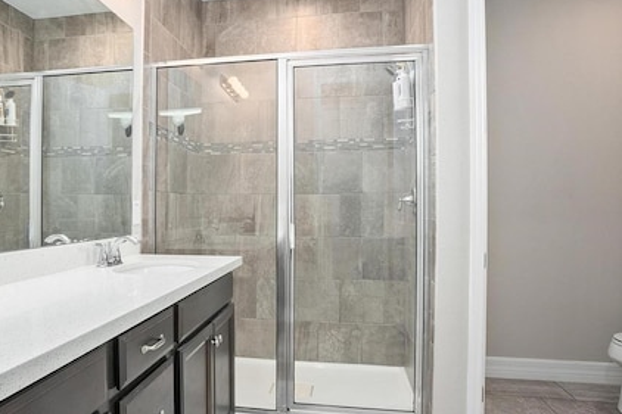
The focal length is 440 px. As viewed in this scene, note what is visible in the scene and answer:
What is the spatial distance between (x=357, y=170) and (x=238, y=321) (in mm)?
1174

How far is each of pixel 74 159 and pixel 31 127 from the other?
258 mm

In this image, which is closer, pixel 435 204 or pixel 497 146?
pixel 435 204

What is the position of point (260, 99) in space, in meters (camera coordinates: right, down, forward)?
(-0.30, -0.62, 2.48)

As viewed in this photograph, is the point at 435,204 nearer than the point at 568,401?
Yes

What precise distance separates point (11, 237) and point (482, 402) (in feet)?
6.88

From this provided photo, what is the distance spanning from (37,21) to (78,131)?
0.43 meters

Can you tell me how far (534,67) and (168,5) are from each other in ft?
7.62

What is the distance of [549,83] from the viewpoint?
2959mm

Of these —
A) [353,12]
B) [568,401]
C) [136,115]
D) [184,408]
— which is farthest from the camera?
[353,12]

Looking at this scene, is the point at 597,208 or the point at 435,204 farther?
the point at 597,208

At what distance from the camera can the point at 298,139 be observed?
2.48 metres

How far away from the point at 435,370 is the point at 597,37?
7.58 ft

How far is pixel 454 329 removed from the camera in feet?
6.96

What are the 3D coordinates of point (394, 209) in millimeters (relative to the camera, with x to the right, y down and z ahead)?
(447, 17, 2505)

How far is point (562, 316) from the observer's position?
2.99m

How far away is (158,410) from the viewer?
3.89 feet

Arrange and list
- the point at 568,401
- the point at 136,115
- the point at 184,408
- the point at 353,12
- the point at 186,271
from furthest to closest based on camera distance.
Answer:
the point at 353,12 → the point at 568,401 → the point at 136,115 → the point at 186,271 → the point at 184,408

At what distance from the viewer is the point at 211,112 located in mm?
2552

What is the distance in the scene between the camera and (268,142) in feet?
8.12

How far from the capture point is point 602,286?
2983 millimetres

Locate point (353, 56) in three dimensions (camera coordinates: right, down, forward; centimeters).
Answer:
(21, -80, 238)

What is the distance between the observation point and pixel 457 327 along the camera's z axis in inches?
83.5
